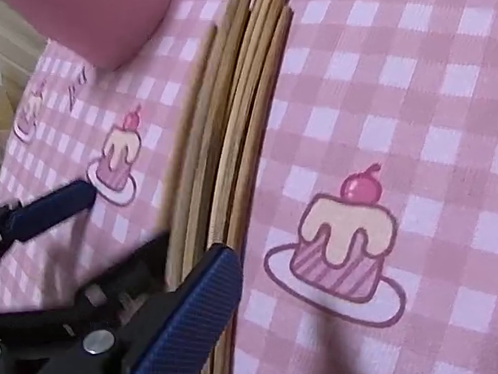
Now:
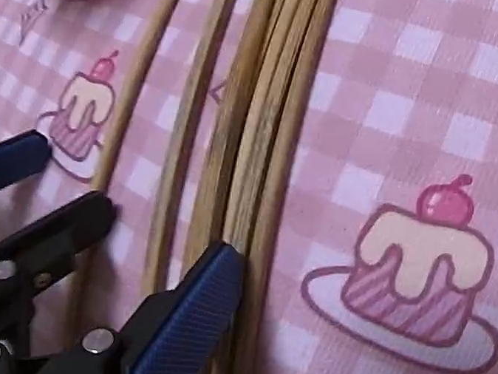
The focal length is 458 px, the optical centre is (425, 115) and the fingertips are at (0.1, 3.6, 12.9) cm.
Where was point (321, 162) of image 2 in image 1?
[276, 168]
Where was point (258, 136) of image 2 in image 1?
[230, 154]
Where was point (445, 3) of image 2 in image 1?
[363, 29]
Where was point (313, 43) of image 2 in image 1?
[267, 78]
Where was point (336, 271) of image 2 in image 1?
[286, 248]
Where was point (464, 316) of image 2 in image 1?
[376, 277]
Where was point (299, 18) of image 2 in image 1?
[257, 60]
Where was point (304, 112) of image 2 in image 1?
[264, 132]
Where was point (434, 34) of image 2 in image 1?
[354, 56]
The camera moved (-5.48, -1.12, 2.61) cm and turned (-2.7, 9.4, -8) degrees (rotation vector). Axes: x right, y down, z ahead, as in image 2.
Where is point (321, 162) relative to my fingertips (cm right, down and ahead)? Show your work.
Same point in image 1: (276, 168)
Lens distortion: small
Without the rotation = (276, 168) rotated by (2.7, -9.4, 8) degrees = (183, 121)
Shift in x = 183 − 321 = -138 px
Pixels from centre = 183 − 425 = -242 px
Depth = (focal length × move right − pixels from centre × move ahead) / shift = (458 × (-5.48) − (-242) × 2.61) / (-138) = (-2509.84 − (-631.62)) / (-138) = -1878.22 / (-138) = 13.6 cm
Right of the camera = (x − centre x) × depth / focal length = (321 − 425) × 13.6 / 458 = -3.1 cm
Down from the camera = (y − centre y) × depth / focal length = (162 − 115) × 13.6 / 458 = 1.4 cm
Offset = (right, down, depth) − fingertips = (-3.1, 1.4, 13.6) − (0.1, 3.6, 12.9) = (-3.2, -2.2, 0.7) cm
Between the fingers? no
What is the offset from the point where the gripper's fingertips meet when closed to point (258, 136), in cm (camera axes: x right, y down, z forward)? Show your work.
Same point in image 1: (230, 154)
Lens distortion: significant, but it mostly cancels in the depth
Without the rotation = (230, 154) rotated by (2.7, -9.4, 8) degrees = (132, 99)
Shift in x = 132 − 258 = -126 px
Pixels from centre = 132 − 425 = -293 px
Depth = (focal length × move right − pixels from centre × move ahead) / shift = (458 × (-5.48) − (-293) × 2.61) / (-126) = (-2509.84 − (-764.73)) / (-126) = -1745.11 / (-126) = 13.9 cm
Right of the camera ≈ -5.3 cm
Down from the camera ≈ 0.7 cm
Offset = (right, down, depth) − fingertips = (-5.3, 0.7, 13.9) − (0.1, 3.6, 12.9) = (-5.4, -2.9, 1.0) cm
Between the fingers? no
